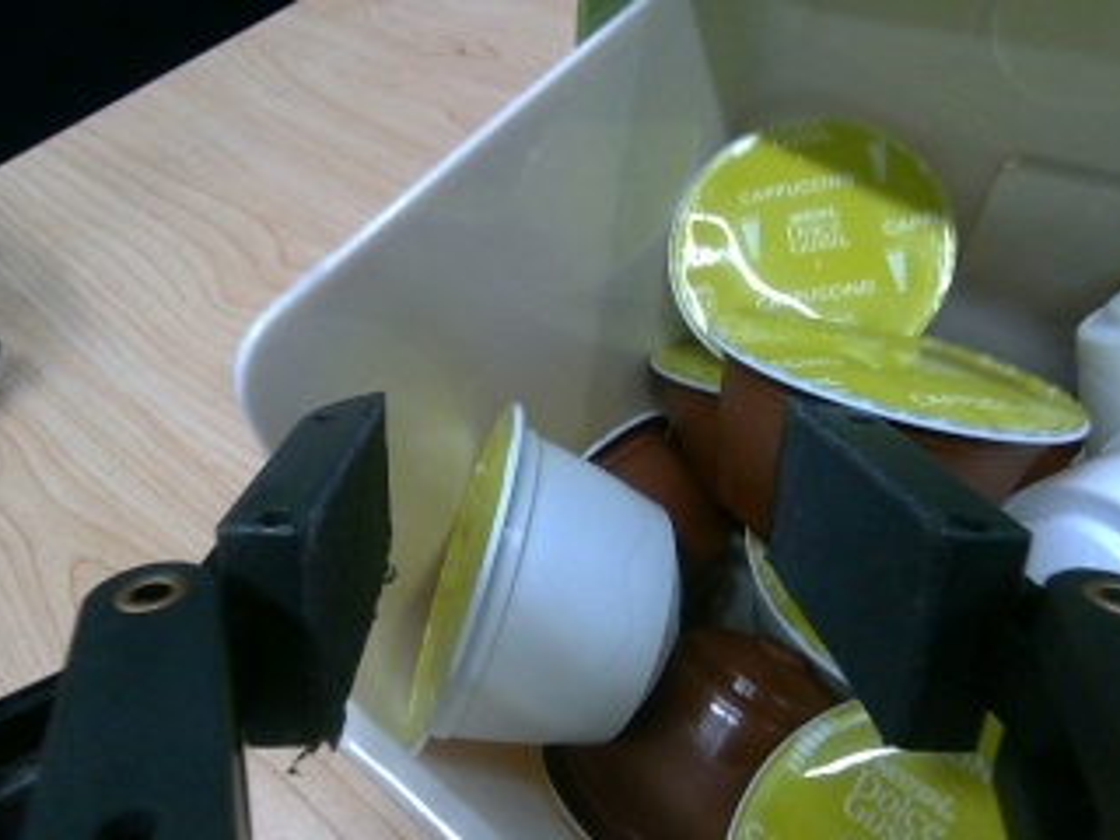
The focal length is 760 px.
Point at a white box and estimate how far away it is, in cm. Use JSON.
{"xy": [467, 264], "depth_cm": 11.7}
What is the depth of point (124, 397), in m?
0.254
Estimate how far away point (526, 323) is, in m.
0.135
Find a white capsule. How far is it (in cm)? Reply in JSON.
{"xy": [554, 582], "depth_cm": 9.7}
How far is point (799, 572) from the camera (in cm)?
8.9
